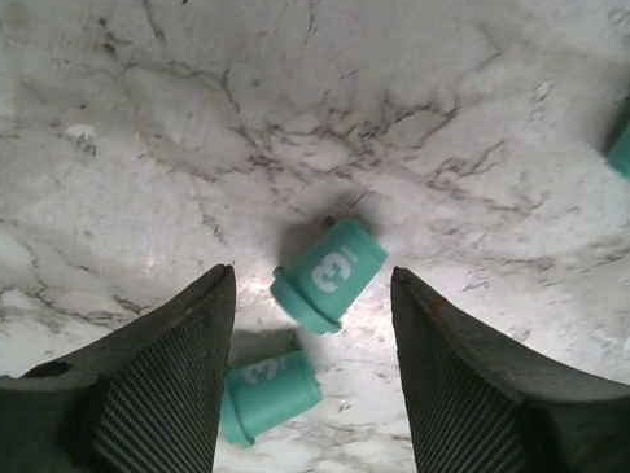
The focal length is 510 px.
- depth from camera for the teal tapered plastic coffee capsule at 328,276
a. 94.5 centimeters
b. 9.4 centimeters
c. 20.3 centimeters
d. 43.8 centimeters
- c.
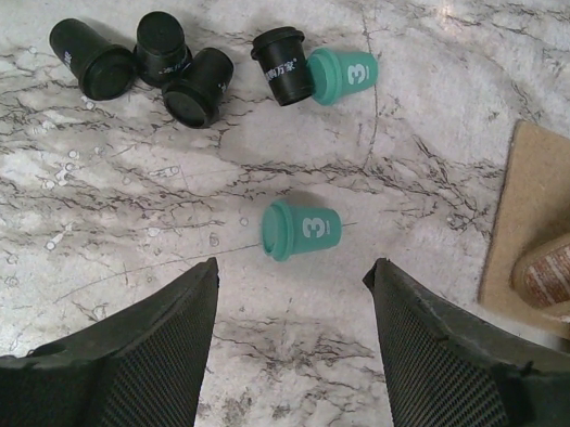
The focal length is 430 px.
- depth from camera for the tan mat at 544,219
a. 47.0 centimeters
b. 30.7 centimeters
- b.
